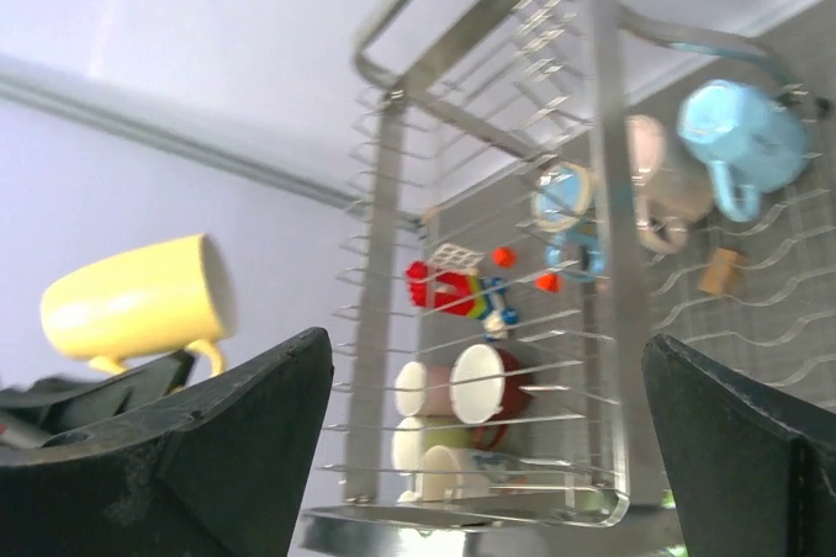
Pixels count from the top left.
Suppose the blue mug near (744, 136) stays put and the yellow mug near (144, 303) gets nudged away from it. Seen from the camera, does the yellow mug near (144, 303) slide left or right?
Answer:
left
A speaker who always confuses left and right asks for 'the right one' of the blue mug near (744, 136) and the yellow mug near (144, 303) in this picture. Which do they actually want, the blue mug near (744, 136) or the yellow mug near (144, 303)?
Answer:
the yellow mug
